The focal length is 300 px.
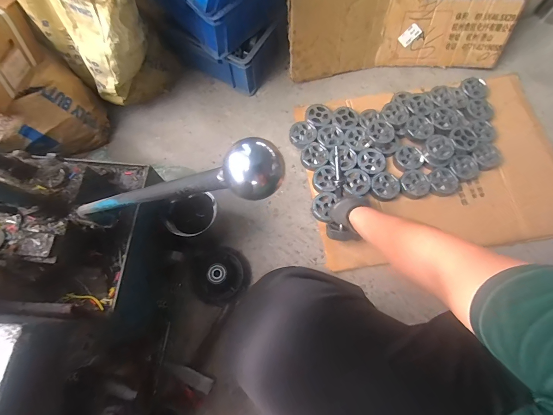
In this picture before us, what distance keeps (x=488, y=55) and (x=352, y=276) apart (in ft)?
2.719

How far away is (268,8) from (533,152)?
862 mm

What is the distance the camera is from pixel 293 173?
2.846 feet

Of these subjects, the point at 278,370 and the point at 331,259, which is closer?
the point at 278,370

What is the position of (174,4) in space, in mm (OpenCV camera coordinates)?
(-257, -516, 766)

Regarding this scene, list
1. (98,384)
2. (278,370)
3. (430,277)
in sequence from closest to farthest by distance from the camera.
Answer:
(278,370)
(430,277)
(98,384)

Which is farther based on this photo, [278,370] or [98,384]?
[98,384]

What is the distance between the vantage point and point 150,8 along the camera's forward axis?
86.3 cm

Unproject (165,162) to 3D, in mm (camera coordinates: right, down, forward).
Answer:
(-327, -133, 895)

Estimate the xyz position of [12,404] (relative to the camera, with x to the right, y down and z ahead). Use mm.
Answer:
(-283, 211, 335)

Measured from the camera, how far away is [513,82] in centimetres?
97.7

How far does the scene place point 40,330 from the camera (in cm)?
36.5

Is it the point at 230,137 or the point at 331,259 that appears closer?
the point at 331,259

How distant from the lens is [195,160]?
0.905 metres

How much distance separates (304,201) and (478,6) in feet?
2.495

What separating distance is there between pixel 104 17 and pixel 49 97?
0.313 metres

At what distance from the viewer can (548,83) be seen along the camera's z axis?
1022 millimetres

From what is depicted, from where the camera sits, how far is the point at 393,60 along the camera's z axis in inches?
38.52

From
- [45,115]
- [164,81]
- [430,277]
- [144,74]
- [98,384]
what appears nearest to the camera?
[430,277]

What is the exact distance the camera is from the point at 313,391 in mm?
303

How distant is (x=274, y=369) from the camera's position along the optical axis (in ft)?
0.959

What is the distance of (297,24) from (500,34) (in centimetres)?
62.7
